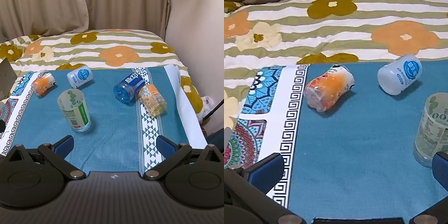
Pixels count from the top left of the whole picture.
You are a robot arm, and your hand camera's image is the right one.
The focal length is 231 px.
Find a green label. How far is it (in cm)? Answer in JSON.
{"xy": [440, 132], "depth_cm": 27.1}
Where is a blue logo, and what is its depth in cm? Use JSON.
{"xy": [400, 78], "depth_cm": 40.1}
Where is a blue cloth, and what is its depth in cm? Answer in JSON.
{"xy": [362, 135], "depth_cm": 37.9}
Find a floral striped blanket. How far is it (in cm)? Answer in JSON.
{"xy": [332, 27], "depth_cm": 97.3}
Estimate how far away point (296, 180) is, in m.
0.322
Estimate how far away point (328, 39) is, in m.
0.916
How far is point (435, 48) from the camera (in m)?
0.848
